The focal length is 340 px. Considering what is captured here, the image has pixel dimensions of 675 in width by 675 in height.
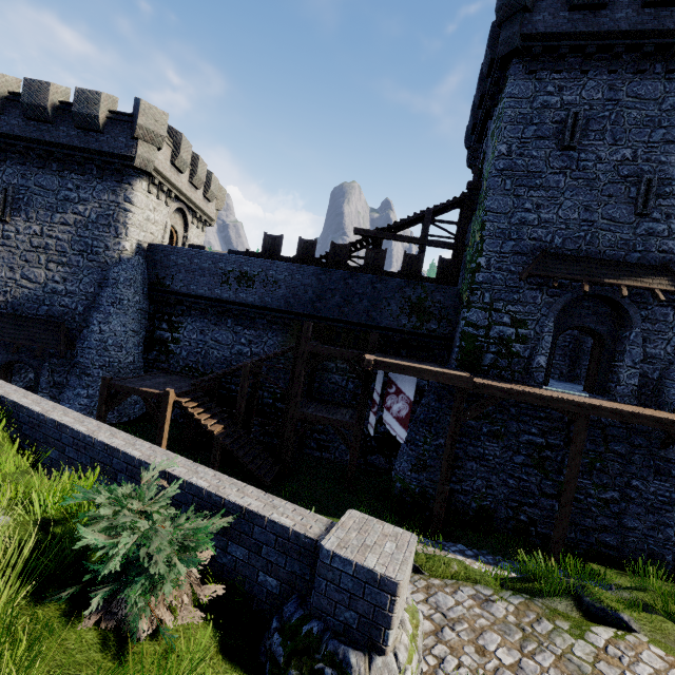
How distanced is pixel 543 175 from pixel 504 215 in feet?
7.21

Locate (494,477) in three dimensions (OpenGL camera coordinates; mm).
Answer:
(6439, -5745, -13875)

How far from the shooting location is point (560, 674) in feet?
17.7

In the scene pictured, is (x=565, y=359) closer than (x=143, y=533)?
No

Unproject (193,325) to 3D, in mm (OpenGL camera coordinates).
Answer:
(-8438, 711, -19781)

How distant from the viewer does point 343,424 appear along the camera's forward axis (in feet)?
49.0

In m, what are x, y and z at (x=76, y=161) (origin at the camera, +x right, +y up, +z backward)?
(-13.52, 9.10, -17.48)

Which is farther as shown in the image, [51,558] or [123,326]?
[123,326]

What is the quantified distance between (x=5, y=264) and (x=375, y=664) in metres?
24.2

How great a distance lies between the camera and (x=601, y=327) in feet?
47.9

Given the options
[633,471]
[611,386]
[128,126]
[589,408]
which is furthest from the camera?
[128,126]

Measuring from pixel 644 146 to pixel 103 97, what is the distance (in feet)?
80.7

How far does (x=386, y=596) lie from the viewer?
12.1 ft

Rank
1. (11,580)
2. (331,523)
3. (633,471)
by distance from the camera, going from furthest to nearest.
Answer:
(633,471), (331,523), (11,580)

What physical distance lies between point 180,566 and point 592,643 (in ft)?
23.9

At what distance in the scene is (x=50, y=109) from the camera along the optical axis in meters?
16.8

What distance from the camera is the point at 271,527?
452cm

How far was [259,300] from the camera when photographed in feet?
61.2

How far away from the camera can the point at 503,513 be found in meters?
13.6

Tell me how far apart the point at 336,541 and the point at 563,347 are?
22.4 meters

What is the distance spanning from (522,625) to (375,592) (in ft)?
15.6

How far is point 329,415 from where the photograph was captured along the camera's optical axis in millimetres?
15742
